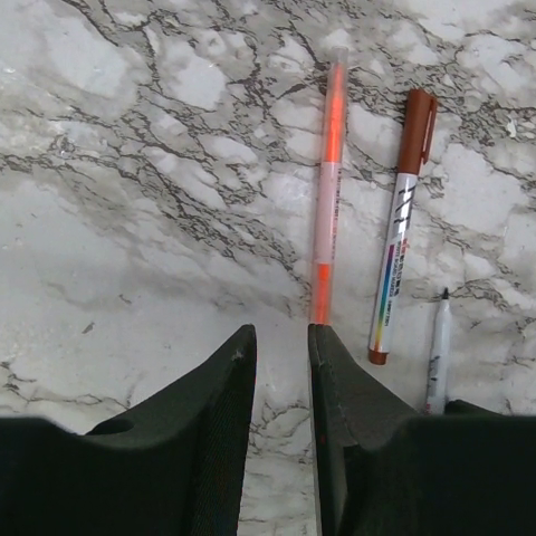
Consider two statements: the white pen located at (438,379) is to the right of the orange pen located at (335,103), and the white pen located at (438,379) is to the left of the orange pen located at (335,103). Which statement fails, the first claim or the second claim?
the second claim
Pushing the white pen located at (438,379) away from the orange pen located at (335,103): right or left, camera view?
right
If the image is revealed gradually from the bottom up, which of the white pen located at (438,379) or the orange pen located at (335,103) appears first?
the white pen
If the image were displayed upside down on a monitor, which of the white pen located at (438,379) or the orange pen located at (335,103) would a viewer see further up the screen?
the white pen
